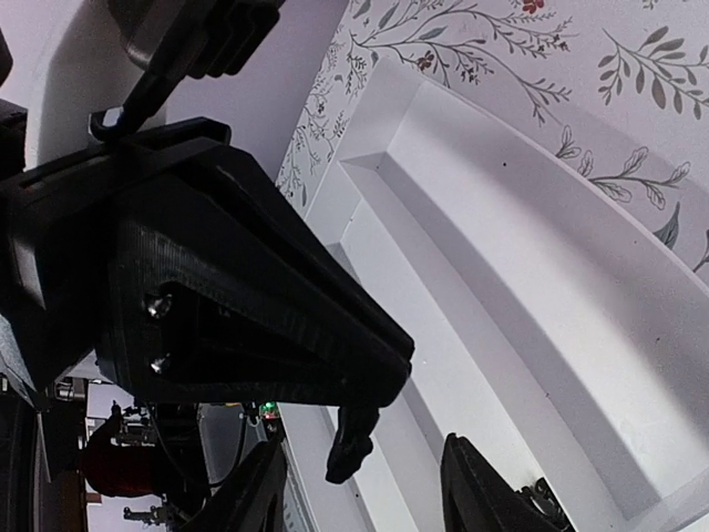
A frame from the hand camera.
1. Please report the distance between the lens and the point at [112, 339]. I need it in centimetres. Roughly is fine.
roughly 8 centimetres
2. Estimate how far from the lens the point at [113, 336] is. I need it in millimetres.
roughly 79 millimetres
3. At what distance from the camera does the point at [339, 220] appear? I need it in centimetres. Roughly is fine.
roughly 29 centimetres
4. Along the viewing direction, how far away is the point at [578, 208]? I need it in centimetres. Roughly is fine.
roughly 14 centimetres
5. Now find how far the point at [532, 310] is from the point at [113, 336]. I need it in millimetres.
roughly 156 millimetres
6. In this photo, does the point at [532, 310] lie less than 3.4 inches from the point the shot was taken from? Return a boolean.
false
